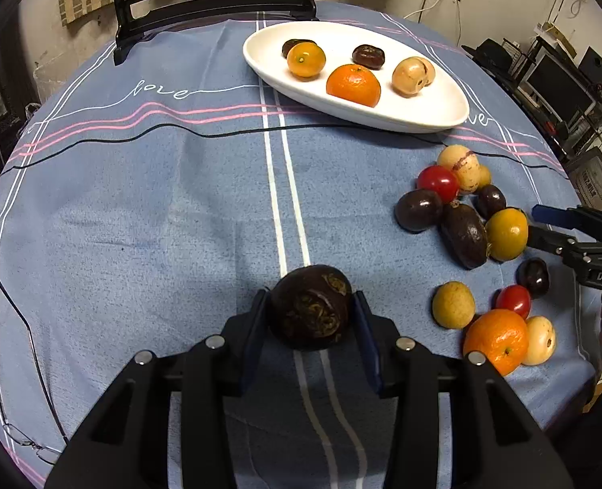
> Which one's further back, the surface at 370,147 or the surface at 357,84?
the surface at 370,147
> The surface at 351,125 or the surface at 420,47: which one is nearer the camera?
the surface at 351,125
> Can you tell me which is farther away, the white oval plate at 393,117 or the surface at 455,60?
the surface at 455,60
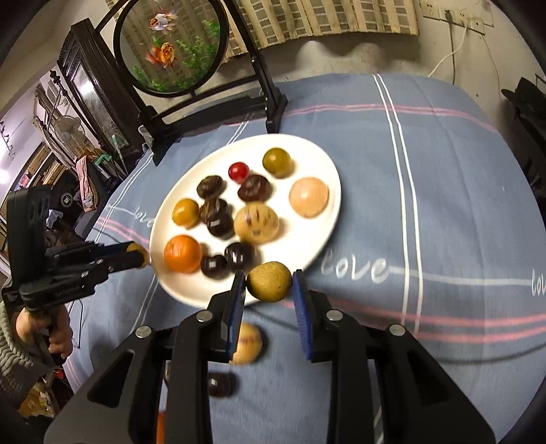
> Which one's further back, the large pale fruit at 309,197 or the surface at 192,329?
the large pale fruit at 309,197
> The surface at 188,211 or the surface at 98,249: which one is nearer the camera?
the surface at 98,249
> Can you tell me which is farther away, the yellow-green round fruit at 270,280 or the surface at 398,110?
the surface at 398,110
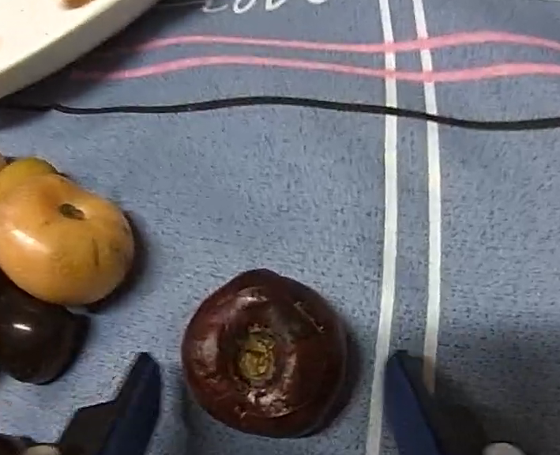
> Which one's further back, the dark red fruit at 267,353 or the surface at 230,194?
the surface at 230,194
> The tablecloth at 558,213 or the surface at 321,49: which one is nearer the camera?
the tablecloth at 558,213
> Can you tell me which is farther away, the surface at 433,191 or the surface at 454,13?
the surface at 454,13
